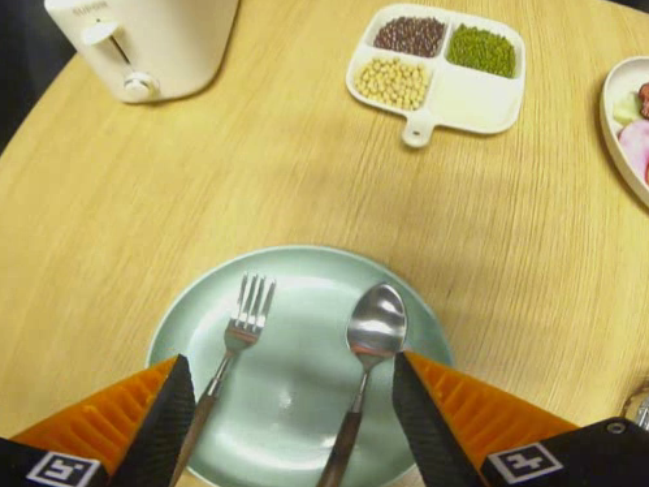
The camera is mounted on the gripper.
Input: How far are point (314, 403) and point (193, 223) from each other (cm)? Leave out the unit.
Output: 18.9
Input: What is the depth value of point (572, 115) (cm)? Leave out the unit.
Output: 33.0
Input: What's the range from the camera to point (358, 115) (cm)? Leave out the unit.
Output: 36.2
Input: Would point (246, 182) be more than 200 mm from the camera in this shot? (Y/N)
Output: Y
